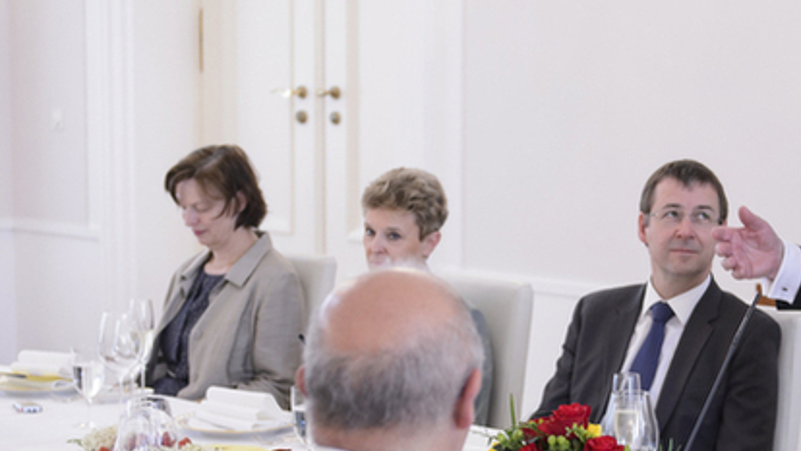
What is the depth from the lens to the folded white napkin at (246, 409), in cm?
358.0
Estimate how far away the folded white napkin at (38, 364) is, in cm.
410.5
